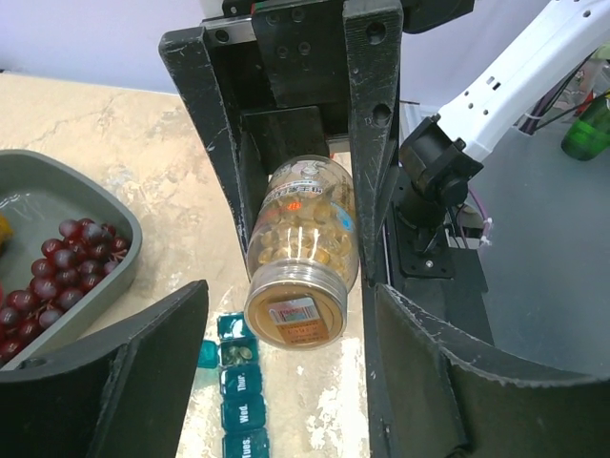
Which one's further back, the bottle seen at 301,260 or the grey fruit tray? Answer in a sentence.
The grey fruit tray is further away.
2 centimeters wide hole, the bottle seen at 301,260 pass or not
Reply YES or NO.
NO.
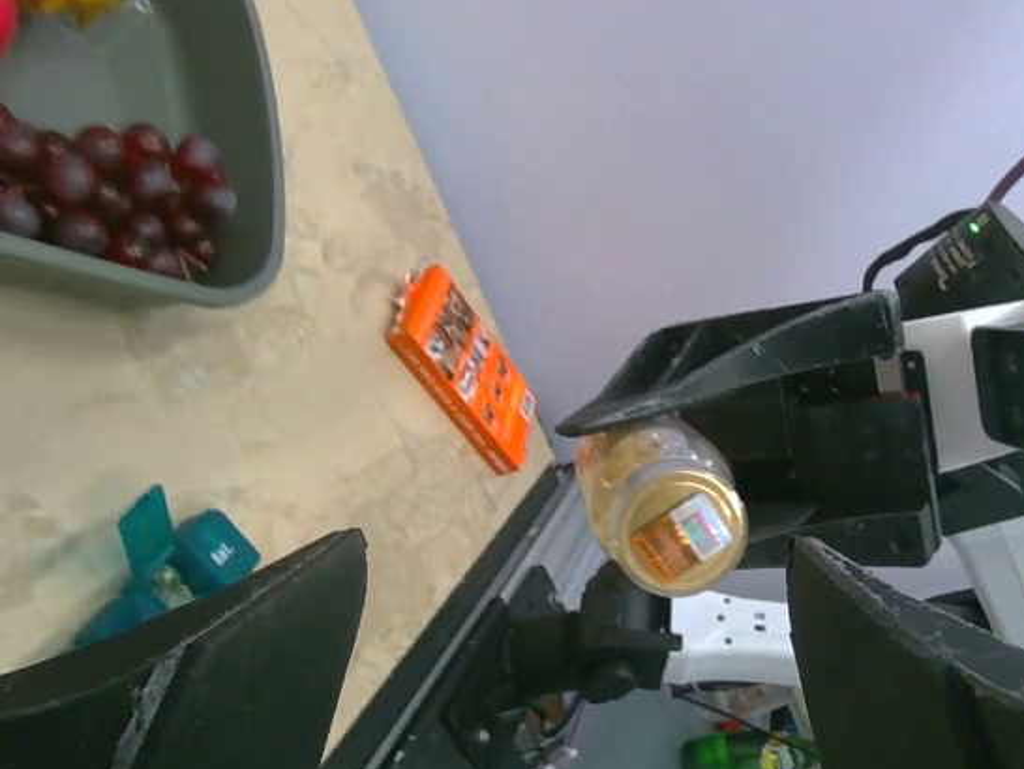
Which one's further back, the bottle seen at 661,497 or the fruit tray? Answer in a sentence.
The fruit tray is further away.
